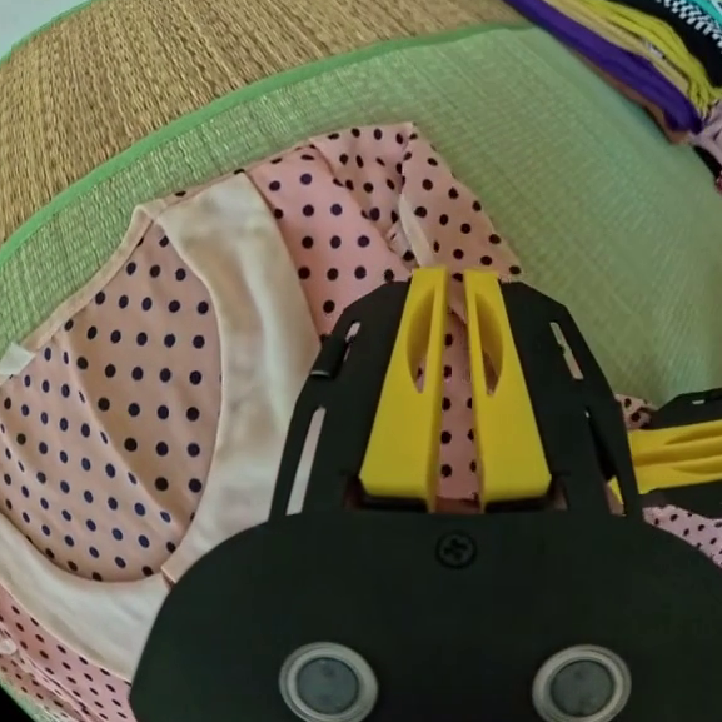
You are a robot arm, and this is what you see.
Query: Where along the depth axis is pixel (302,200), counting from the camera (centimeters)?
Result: 25.0 centimeters from the camera.
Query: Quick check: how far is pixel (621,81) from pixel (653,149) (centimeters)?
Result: Just about 13.1 centimeters.
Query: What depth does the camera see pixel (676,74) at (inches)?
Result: Maybe 10.1 inches.
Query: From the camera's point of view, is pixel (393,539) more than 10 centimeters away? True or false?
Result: false
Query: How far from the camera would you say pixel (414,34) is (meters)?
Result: It's 0.314 meters away.
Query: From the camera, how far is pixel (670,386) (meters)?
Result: Pixel (670,386) sits about 0.289 meters away.
